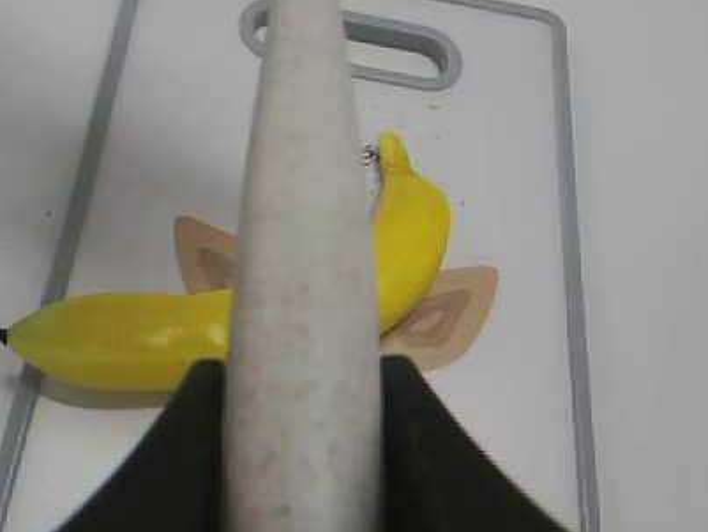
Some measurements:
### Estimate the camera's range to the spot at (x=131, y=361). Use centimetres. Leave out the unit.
29.7

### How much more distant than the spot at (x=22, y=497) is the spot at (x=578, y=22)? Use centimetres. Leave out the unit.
15.4

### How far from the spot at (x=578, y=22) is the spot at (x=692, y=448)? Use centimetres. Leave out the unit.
22.1

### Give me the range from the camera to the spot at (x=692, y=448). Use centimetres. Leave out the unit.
35.9

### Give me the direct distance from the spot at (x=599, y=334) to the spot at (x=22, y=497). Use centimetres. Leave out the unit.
23.7

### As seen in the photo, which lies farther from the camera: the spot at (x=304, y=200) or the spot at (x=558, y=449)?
spot at (x=558, y=449)

